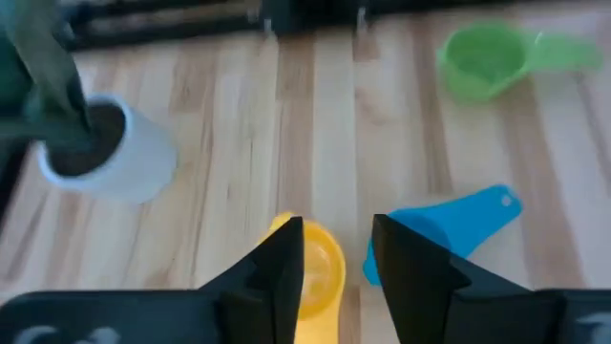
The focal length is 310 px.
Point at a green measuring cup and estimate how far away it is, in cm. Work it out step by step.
Location: (491, 53)
Edge pixels: (441, 73), (570, 36)
Apparent size = √((570 − 441)² + (73 − 36)²) = 134 px
Physical size ≈ 13.5 cm
Distance from the camera = focal length × physical size ÷ apparent size = 310 × 13.5 ÷ 134 = 31.2 cm
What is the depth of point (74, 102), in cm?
24.0
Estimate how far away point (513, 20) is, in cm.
33.4
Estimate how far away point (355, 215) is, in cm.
29.0
